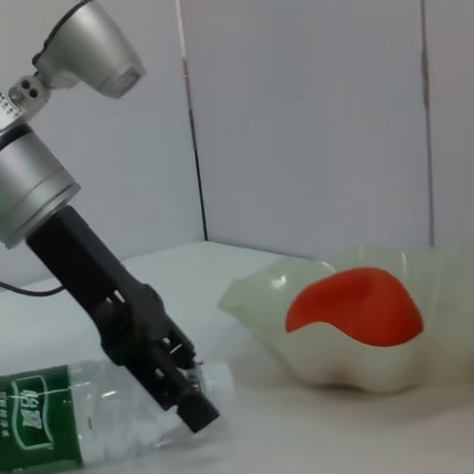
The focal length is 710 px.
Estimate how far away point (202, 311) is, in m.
0.69
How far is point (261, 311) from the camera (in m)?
0.54
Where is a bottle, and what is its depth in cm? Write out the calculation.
Position in the image: (85, 414)
Opposite edges: (48, 369), (66, 468)
Span in the image = sqrt((66 - 48)^2 + (468 - 369)^2) = 101 px
Actual span: about 5.8 cm
Depth = focal length * actual span / span in the image = 710 * 5.8 / 101 = 40.8 cm
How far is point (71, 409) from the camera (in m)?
0.41
